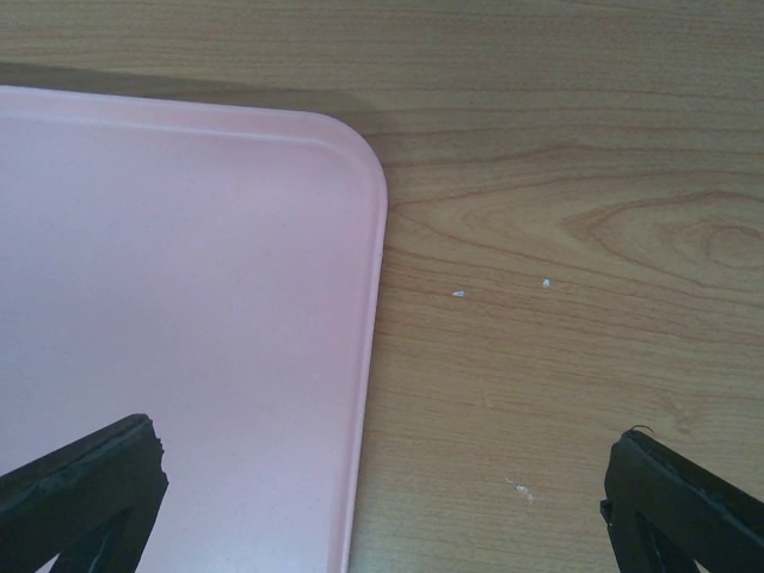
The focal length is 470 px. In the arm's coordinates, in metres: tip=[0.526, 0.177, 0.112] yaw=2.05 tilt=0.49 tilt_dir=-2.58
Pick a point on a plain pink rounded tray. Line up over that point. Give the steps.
Plain pink rounded tray: pixel (192, 245)
Where the gripper would land: (400, 377)
Gap right in the picture ≈ -0.087 m
Gap up in the picture ≈ 0.054 m
Picture right, in the arm's axes = (cos(yaw), sin(yaw)) = (cos(2.05), sin(2.05)) = (-0.461, 0.887)
Picture up, in the arm's axes = (-sin(yaw), cos(yaw)) = (-0.887, -0.461)
Move = gap right · picture right + gap up · picture up = -0.087 · (-0.461, 0.887) + 0.054 · (-0.887, -0.461) = (-0.008, -0.102) m
Target = tip + move = (0.526, 0.177) + (-0.008, -0.102) = (0.518, 0.075) m
Distance to move = √((-0.008)² + (-0.102)²) = 0.102 m
Lined up before the move (within 0.02 m)? 0.102 ≥ 0.02, so no
